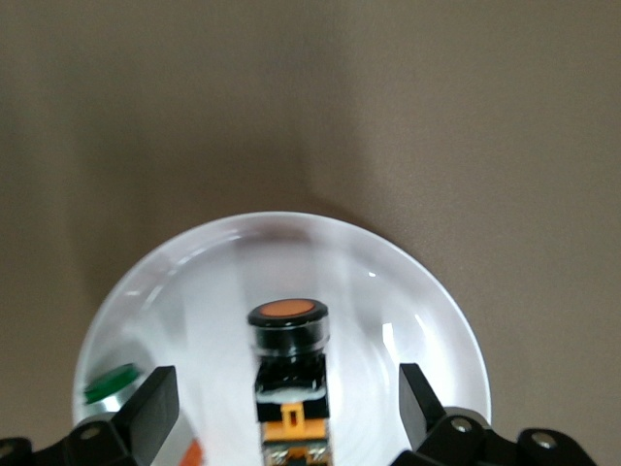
right shift needed to reach the green button @ x=119, y=378? True or false?

False

Camera distance of the green button @ x=119, y=378? Give it in cm. No need to be exact. Number only.

16

